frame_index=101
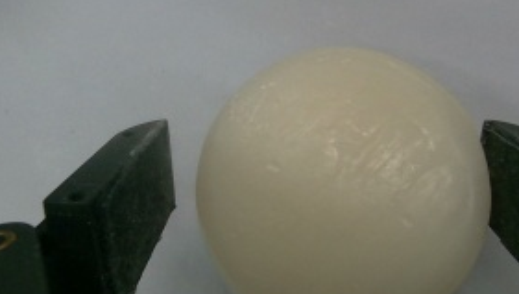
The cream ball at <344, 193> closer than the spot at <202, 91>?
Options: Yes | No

Yes

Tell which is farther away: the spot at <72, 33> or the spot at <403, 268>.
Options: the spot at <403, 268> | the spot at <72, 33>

the spot at <72, 33>

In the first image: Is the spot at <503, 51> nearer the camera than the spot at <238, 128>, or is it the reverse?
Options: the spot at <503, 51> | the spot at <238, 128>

the spot at <238, 128>

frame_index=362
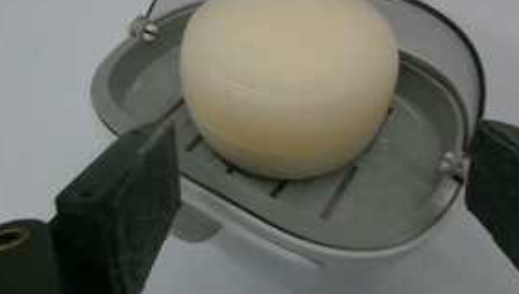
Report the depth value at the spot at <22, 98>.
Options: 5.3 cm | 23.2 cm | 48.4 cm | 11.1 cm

23.2 cm

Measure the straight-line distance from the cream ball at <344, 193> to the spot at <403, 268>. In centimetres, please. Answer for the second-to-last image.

1.8 cm

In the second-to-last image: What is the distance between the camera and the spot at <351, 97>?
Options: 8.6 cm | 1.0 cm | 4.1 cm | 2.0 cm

8.6 cm

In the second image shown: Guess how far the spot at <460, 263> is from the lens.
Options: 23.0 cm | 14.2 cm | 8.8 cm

14.2 cm

